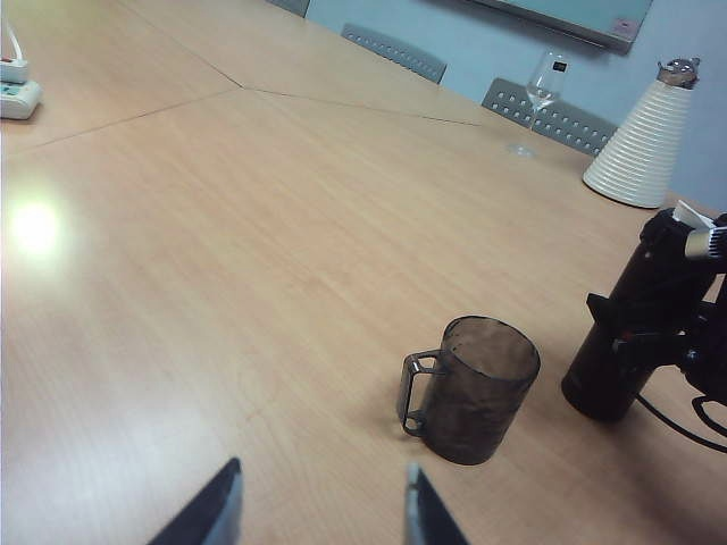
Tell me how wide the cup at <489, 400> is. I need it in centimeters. roughly 9.1 centimeters
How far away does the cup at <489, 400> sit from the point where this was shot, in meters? Around 0.377 meters.
